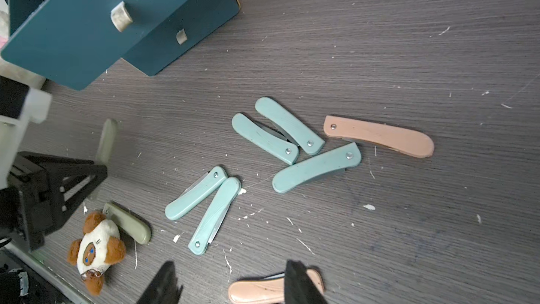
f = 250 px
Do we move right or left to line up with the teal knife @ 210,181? left
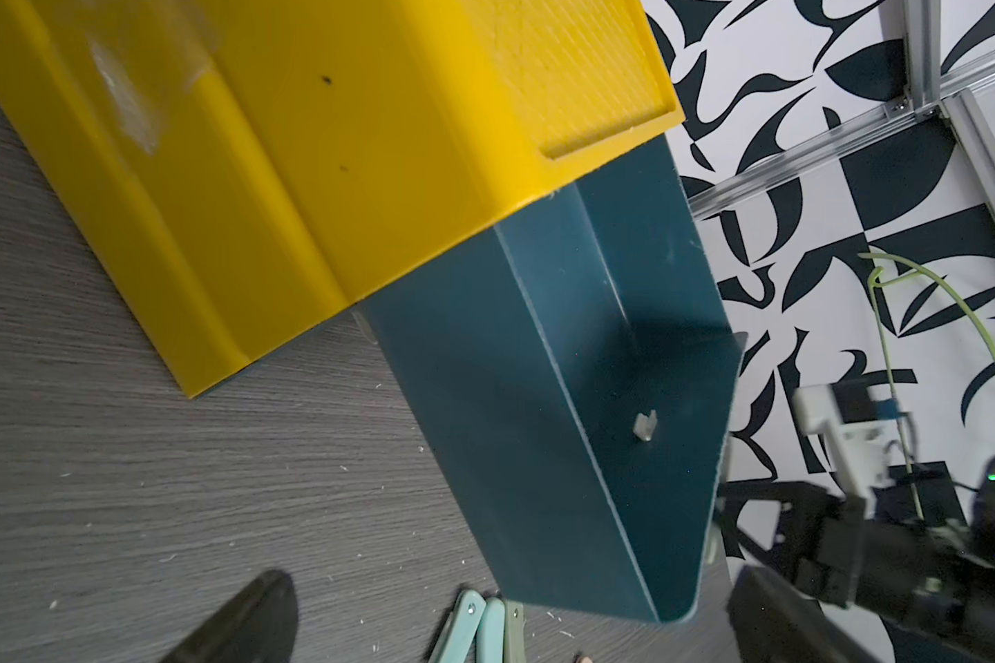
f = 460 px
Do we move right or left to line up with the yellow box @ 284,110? left
